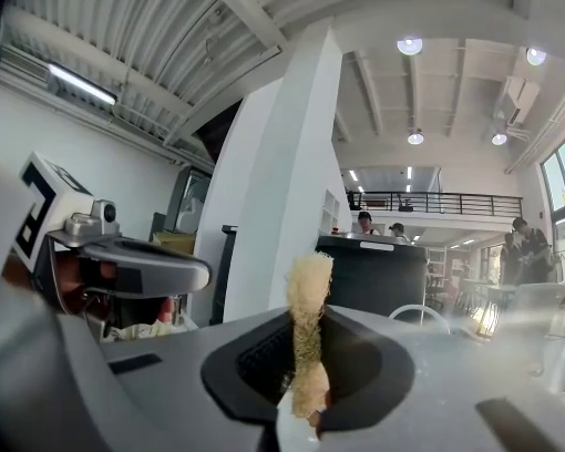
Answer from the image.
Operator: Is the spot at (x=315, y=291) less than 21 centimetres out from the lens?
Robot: Yes.
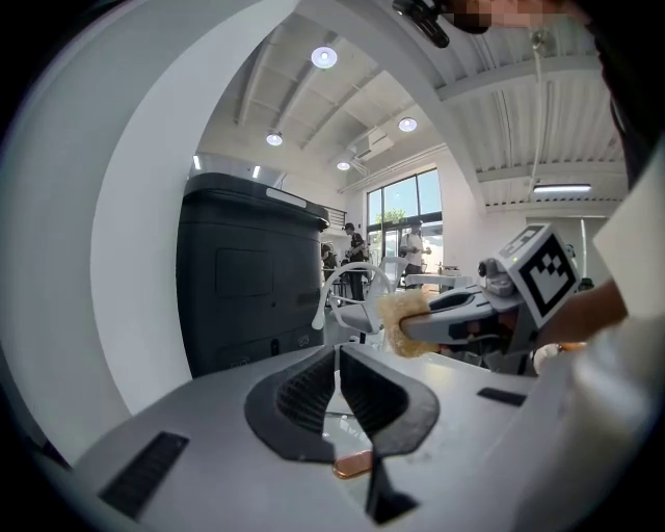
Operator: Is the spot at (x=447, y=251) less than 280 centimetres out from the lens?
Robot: No.
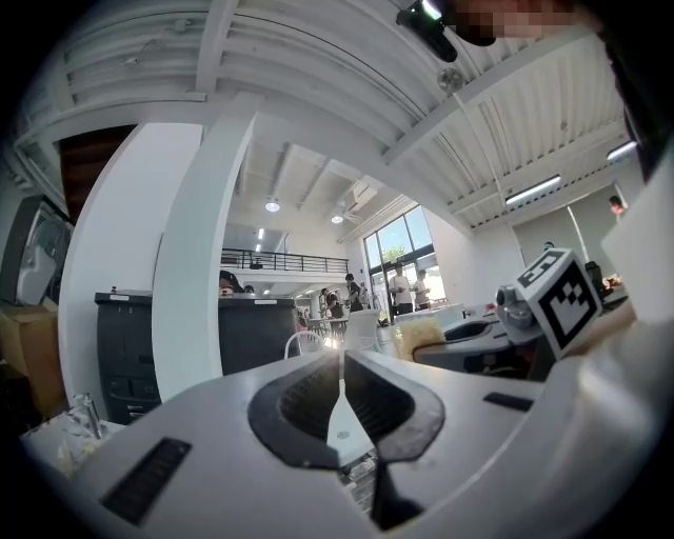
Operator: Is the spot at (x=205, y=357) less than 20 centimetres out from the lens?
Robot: No.
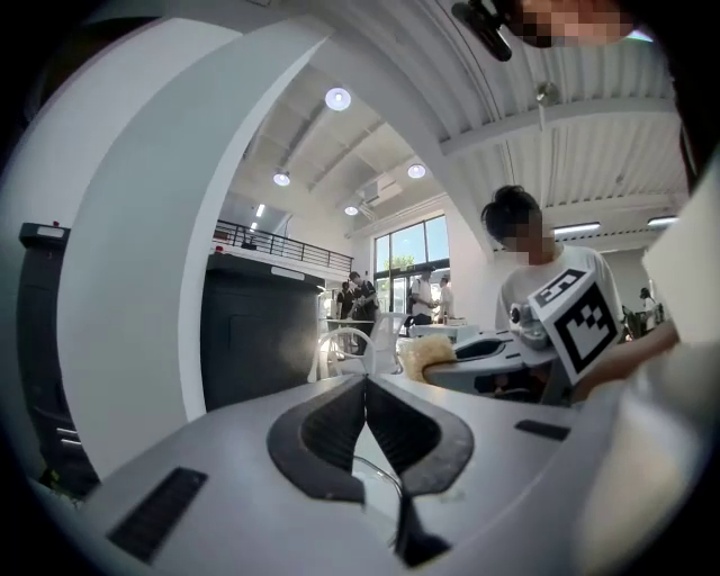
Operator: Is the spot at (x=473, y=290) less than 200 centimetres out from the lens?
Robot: No.
